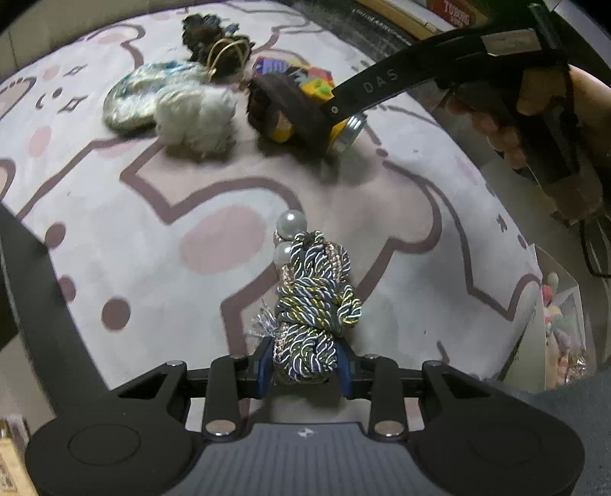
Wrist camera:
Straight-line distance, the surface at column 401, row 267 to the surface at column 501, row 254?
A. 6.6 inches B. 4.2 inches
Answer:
A.
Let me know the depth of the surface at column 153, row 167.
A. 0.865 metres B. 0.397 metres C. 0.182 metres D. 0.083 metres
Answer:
C.
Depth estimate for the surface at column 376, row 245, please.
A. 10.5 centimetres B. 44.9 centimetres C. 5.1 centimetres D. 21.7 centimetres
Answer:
D.
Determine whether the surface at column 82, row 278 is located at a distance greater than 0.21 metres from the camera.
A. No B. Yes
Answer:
A.
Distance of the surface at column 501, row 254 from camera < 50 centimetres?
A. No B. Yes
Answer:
B.
